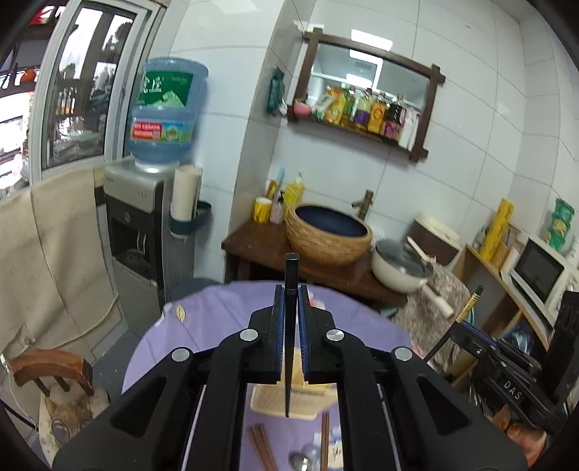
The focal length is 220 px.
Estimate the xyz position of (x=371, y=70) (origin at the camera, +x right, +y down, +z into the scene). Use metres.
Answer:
(0.424, -0.842, 0.861)

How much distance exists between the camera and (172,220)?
0.690m

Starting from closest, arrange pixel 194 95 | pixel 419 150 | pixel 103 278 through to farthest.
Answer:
1. pixel 194 95
2. pixel 103 278
3. pixel 419 150

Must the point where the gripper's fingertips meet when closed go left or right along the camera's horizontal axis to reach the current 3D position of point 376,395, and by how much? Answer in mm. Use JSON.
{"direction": "right", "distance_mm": 24}

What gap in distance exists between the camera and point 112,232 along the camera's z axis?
71.0 cm

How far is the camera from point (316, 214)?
3.574 feet

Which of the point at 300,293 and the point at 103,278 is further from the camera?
the point at 103,278

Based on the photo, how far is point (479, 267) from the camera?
41.23 inches

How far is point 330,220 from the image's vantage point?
109.7cm

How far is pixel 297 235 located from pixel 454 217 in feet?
3.147

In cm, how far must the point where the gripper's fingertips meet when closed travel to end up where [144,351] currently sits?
44.1

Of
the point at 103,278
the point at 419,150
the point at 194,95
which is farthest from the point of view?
the point at 419,150

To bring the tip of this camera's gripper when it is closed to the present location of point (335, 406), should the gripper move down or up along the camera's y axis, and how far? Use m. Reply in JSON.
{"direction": "down", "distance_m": 0.331}

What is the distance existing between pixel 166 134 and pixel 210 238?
0.501 metres

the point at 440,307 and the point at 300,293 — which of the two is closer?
the point at 300,293

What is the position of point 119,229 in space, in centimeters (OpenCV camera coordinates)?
(-70.6, -1.8, 72.4)

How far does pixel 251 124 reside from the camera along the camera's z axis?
768mm

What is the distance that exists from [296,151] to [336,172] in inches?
9.44

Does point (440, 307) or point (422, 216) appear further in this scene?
point (422, 216)

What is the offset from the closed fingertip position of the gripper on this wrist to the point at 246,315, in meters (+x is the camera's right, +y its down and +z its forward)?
(-0.112, 0.177, 0.417)

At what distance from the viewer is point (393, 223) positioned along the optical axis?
1.147m

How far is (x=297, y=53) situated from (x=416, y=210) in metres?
1.073

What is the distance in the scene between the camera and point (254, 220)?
3.658 feet

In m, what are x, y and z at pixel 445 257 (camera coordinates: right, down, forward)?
(0.769, 0.118, 0.901)

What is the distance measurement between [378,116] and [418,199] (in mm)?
497

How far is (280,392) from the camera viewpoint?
26.8 centimetres

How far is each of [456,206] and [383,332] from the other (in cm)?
92.5
